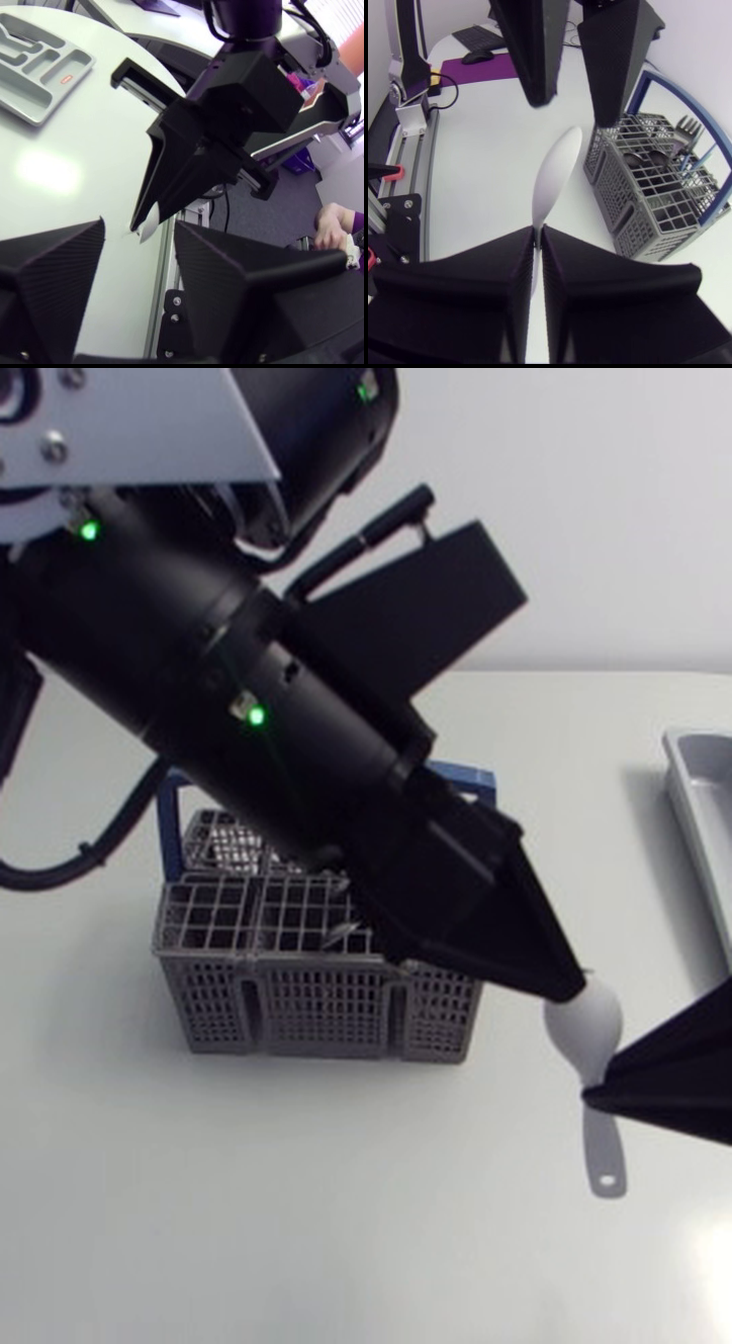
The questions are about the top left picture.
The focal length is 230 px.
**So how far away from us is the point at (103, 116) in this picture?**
Somewhere near 47.4 centimetres.

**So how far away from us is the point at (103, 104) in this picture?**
Somewhere near 49.0 centimetres.

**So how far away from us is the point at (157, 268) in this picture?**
Somewhere near 39.0 centimetres.

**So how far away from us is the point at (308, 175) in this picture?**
Somewhere near 319.4 centimetres.

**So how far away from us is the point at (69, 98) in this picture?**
Somewhere near 43.9 centimetres.

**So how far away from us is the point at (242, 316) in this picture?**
Somewhere near 4.8 centimetres.

